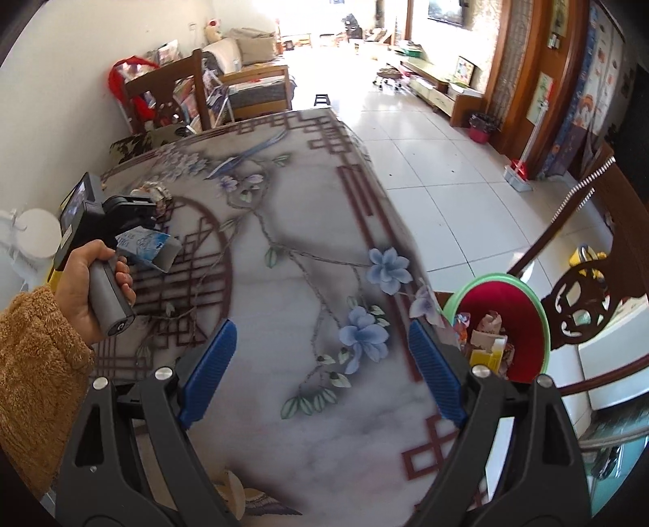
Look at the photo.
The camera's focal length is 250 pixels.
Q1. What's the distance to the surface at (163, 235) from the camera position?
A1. 30.2 cm.

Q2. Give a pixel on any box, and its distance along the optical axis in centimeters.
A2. (146, 245), 29.2 cm

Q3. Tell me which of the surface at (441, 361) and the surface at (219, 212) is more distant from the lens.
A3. The surface at (219, 212).

